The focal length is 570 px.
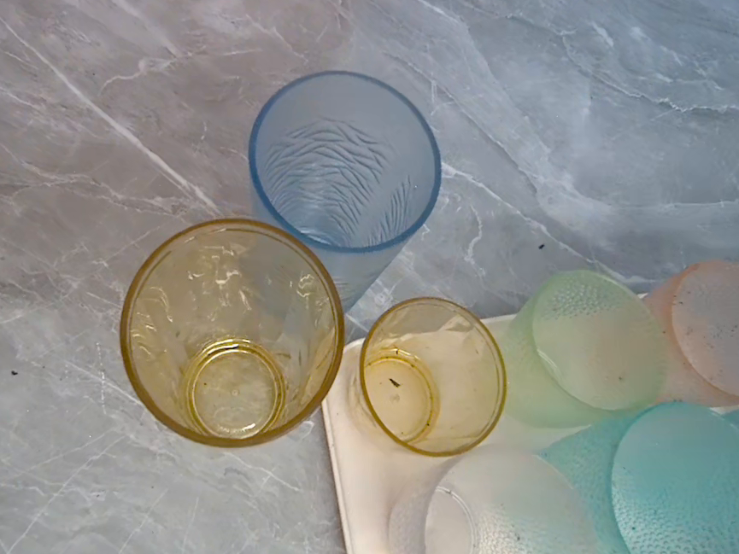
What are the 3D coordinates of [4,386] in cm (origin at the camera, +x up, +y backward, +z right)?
(-5.9, -31.0, -21.2)

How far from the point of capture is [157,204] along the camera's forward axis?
36.9 cm

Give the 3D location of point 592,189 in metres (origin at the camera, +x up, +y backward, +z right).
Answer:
(0.059, -0.448, 0.161)

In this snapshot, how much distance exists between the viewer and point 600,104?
1.568 feet

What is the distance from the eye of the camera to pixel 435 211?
0.413 metres

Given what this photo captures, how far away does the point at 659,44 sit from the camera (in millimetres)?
514

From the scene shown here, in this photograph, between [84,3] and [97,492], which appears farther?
[84,3]

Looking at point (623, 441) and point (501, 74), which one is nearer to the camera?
point (623, 441)

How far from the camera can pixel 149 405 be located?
0.195m

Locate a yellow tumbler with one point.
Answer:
(231, 333)

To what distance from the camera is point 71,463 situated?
0.305 m

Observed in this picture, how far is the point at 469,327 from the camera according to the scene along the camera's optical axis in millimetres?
300

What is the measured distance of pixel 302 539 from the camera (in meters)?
0.320

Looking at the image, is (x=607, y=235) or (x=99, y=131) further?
(x=607, y=235)

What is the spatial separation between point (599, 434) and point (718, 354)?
9.8 centimetres

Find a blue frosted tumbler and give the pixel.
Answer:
[343, 166]

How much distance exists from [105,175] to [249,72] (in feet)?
0.415

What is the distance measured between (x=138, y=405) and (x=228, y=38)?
259 mm

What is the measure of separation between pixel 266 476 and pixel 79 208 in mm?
199
